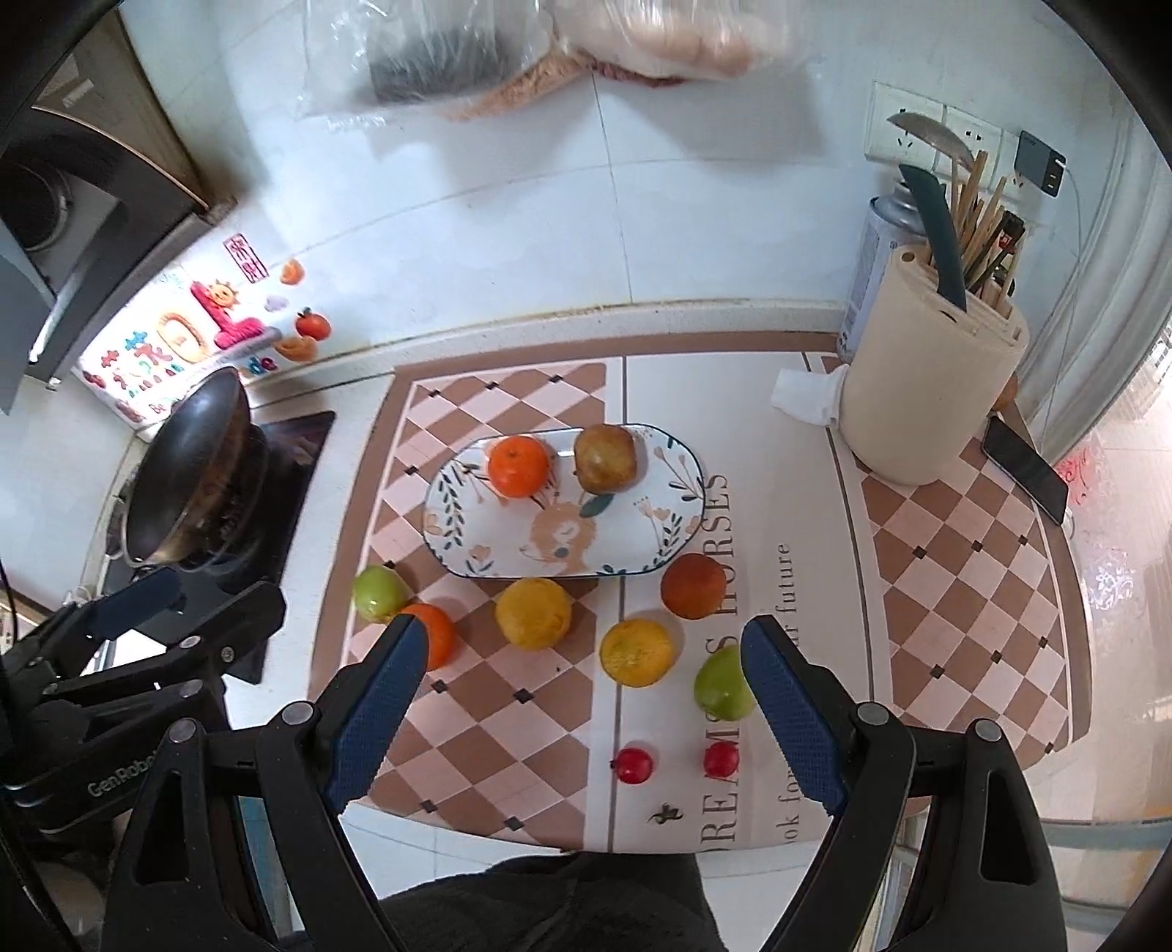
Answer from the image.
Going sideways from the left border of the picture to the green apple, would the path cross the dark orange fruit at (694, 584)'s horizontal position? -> no
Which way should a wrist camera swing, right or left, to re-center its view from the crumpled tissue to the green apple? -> left
